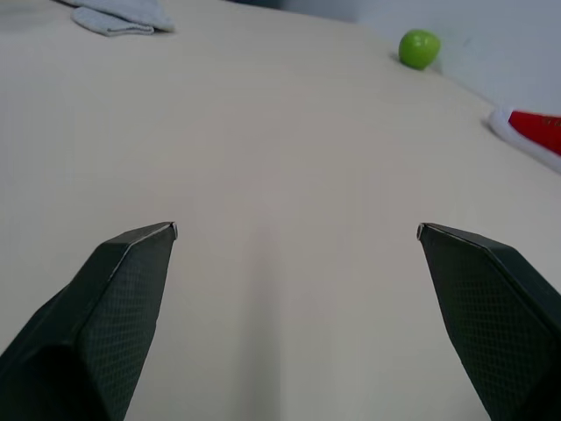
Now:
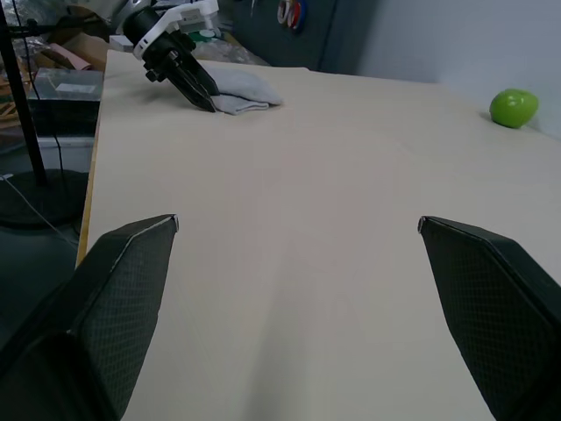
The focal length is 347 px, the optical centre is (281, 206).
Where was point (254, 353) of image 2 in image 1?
hidden
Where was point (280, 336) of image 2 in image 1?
hidden
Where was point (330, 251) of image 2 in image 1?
[192, 182]
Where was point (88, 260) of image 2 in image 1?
on the gripper
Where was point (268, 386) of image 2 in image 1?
hidden
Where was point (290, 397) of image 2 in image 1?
hidden
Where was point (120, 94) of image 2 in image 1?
out of view
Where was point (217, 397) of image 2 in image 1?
hidden
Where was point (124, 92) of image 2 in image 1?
out of view
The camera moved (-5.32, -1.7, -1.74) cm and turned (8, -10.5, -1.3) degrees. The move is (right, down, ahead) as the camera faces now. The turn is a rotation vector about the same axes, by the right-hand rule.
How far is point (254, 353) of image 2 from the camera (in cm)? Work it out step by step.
Same point in image 1: hidden, so can't triangulate
Depth ≈ 18.5 cm
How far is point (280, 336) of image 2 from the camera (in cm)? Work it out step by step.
Same point in image 1: hidden, so can't triangulate
Depth ≈ 19.4 cm
